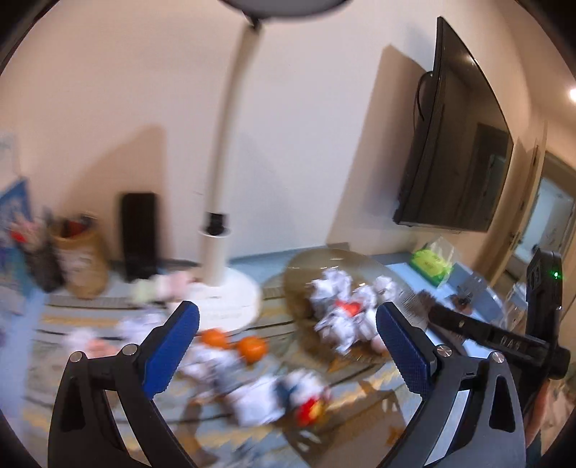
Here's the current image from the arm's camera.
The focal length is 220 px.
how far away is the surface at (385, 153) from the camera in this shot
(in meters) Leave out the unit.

0.456

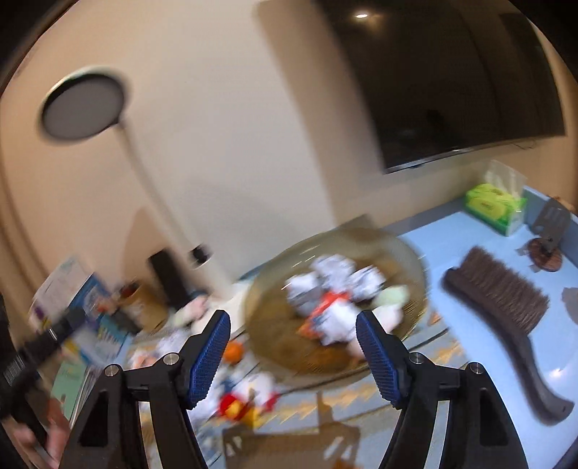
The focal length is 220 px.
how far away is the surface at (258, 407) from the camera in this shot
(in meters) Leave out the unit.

0.228

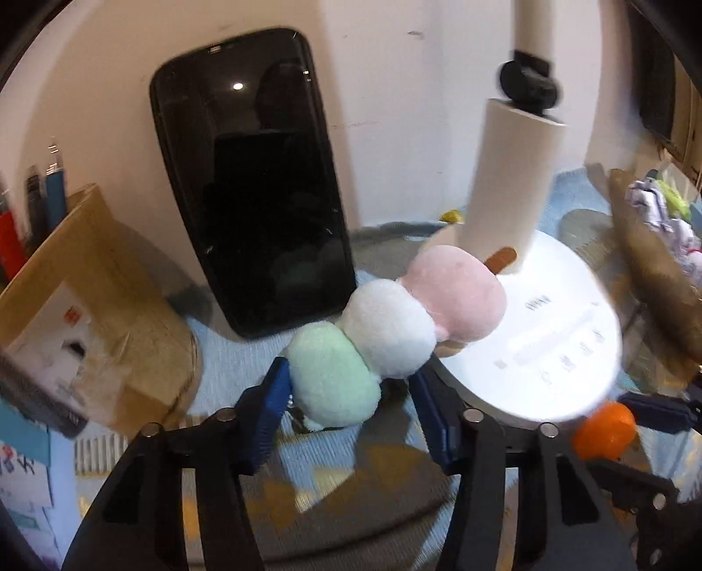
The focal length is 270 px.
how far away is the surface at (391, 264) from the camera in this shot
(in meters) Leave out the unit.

0.181

